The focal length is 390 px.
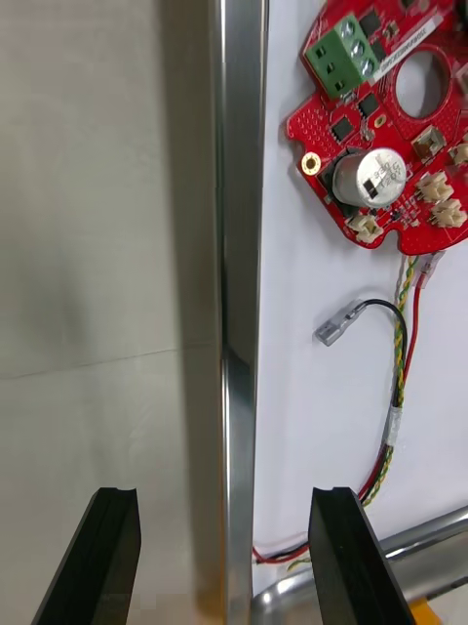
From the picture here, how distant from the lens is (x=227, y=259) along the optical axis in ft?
0.384

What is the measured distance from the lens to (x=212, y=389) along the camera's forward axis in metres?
0.151

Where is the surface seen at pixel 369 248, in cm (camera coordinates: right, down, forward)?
(5.2, -2.3, 14.1)

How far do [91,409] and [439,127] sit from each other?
0.153m

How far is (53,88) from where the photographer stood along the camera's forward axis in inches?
3.75

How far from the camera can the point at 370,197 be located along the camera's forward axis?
11.9cm

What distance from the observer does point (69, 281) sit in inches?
4.56

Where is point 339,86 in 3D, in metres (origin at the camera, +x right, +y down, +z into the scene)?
(0.034, -0.067, 0.113)

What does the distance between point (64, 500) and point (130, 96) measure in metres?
0.144

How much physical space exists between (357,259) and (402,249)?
1.6cm

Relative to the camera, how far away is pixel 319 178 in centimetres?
12.6

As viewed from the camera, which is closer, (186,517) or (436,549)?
(186,517)

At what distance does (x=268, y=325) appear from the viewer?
0.148 metres

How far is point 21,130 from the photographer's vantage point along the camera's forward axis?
0.097m

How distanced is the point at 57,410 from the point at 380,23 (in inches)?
6.21

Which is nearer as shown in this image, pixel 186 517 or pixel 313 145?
pixel 313 145

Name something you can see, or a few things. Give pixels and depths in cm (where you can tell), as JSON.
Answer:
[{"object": "round red circuit board", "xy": [380, 126], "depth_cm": 12.5}, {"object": "black cable", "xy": [389, 306]}]

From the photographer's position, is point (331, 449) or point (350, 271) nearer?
point (350, 271)
